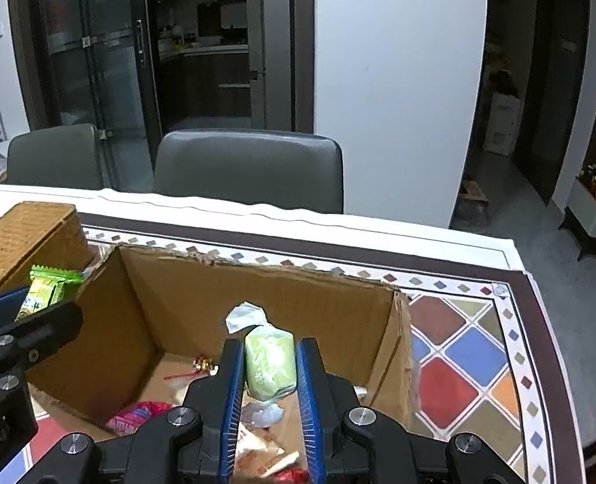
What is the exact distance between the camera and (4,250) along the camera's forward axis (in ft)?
1.157

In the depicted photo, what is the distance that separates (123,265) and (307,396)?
242 millimetres

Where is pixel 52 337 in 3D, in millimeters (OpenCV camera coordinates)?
(-95, 37, 111)

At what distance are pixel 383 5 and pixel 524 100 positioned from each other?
241.8 cm

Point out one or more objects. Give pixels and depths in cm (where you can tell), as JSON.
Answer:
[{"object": "open cardboard box", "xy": [172, 300], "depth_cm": 29.3}, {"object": "pale green wrapped candy", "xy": [269, 360], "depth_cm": 11.0}, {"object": "closed woven wicker box", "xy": [17, 248], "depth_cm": 35.8}, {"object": "pink packet", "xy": [135, 418]}]

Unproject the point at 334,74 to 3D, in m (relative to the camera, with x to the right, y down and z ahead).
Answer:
(0.137, -0.585, 1.144)

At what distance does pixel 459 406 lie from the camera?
1.019 feet

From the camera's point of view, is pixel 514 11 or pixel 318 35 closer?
pixel 318 35

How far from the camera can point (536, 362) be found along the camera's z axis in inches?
13.60

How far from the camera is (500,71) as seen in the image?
278.4 cm

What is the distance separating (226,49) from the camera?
2.895m

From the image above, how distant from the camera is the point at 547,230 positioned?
6.395ft

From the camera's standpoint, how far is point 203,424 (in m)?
0.071

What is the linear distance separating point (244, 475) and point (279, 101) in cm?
143.3

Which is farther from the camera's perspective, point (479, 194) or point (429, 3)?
point (479, 194)

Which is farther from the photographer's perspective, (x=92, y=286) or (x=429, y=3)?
(x=429, y=3)

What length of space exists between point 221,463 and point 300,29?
1273 millimetres

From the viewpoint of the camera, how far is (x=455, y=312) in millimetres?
419
